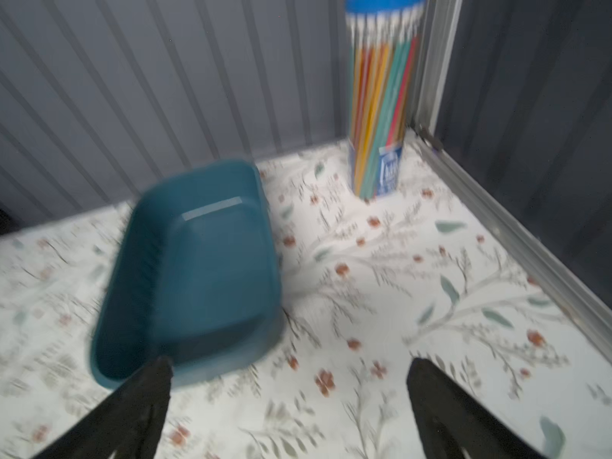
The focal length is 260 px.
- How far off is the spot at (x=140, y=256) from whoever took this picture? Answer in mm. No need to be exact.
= 295
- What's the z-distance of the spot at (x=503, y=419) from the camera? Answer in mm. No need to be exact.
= 199
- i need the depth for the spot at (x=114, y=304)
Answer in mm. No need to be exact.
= 238
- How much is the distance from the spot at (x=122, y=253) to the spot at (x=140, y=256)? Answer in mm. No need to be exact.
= 26
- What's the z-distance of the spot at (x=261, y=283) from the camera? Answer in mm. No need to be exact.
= 294
